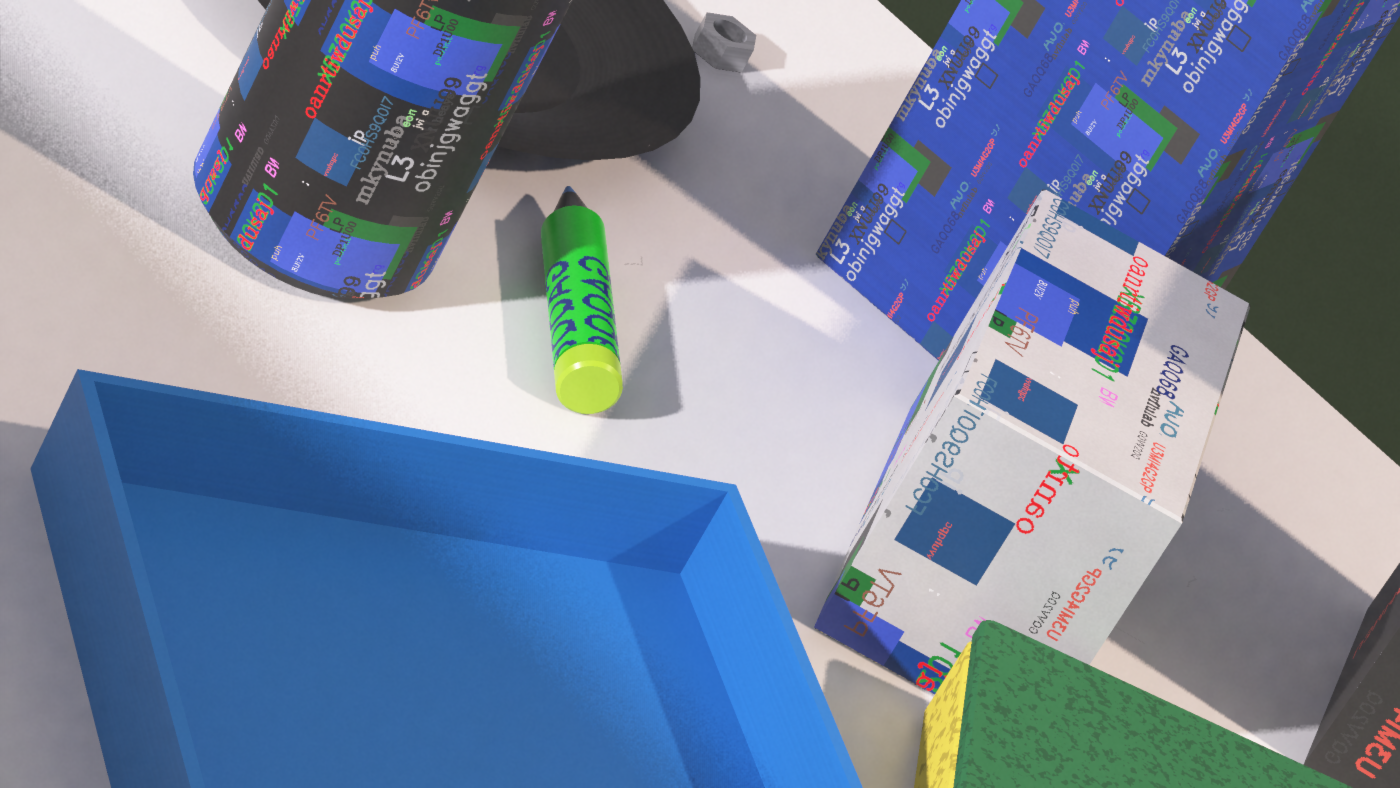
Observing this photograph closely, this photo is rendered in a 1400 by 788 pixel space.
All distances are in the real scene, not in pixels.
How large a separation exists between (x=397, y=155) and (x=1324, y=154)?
7.123ft

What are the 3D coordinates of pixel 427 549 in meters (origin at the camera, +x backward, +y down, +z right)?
(-1.067, 0.036, -0.064)

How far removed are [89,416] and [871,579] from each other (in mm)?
207

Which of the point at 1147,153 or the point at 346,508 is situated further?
the point at 1147,153

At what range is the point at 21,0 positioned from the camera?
1.180m

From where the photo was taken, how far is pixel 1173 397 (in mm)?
1121

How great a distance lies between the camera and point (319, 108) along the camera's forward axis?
1.101m

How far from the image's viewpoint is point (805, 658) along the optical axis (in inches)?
41.37

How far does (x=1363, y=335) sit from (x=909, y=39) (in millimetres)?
1686

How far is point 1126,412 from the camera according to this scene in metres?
1.105

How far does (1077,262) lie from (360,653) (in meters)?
0.232

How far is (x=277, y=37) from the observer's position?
43.58 inches

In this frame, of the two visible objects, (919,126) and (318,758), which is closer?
(318,758)

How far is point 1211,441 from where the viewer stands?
50.18 inches

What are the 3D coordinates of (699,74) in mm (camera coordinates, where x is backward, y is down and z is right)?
(-1278, -89, 0)

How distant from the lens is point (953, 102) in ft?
4.001

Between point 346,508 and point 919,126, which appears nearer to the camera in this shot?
point 346,508
